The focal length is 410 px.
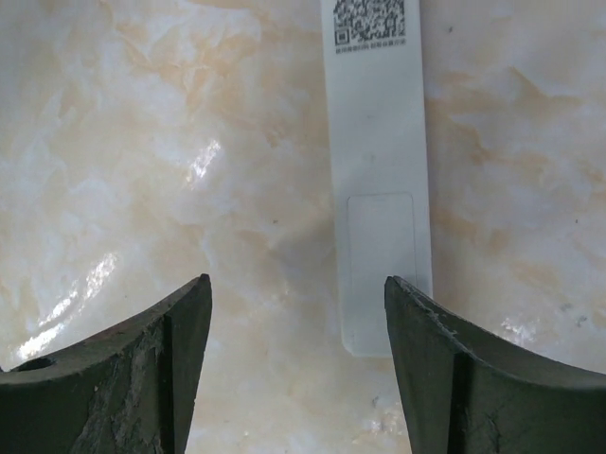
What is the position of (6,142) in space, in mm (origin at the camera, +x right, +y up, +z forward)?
(-167, 48, 231)

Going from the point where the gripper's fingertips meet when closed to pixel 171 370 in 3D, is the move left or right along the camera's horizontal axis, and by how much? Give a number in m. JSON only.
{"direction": "left", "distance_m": 0.032}

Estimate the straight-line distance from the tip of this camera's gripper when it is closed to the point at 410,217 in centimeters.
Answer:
4.9

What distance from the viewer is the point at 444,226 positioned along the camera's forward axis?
0.165 metres

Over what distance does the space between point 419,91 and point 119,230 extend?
159mm

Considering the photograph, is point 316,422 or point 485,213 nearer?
point 485,213

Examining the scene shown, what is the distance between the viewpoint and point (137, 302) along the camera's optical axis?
211 mm

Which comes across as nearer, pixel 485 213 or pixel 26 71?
pixel 485 213

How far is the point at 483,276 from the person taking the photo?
0.162m

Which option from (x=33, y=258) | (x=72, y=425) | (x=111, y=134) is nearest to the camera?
(x=72, y=425)

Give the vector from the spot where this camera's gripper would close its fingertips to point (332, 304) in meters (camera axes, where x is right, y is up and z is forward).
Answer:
(0.015, -0.013, 0.032)

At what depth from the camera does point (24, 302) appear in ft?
0.770

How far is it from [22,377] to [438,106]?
0.513ft

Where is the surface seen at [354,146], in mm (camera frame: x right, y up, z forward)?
(20, 31, 156)

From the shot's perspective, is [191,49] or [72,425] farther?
[191,49]

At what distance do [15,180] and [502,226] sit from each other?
251mm

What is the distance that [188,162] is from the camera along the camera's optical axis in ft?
0.646

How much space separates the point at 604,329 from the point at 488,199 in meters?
0.065

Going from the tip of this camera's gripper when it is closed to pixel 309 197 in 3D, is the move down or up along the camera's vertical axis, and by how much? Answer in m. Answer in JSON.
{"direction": "up", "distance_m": 0.035}

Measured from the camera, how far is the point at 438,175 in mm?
164

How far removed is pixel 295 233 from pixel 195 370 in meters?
0.076

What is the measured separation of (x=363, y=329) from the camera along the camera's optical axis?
164 millimetres

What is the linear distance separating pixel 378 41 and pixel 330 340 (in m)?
0.123

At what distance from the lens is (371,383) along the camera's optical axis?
17.8 centimetres

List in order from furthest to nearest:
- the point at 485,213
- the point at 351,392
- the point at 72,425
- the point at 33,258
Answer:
the point at 33,258 > the point at 351,392 > the point at 485,213 > the point at 72,425

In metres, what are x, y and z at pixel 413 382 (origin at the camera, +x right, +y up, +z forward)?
(0.030, -0.043, 0.112)

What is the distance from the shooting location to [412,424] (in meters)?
0.114
